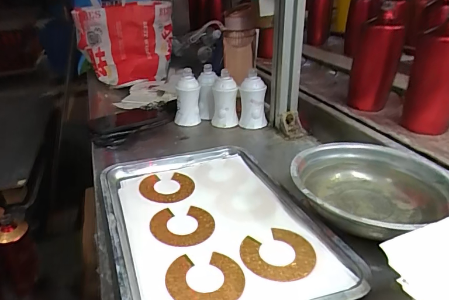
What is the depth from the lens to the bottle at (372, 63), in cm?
72.7
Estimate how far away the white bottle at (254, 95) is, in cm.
74.3
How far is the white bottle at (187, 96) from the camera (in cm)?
77.5
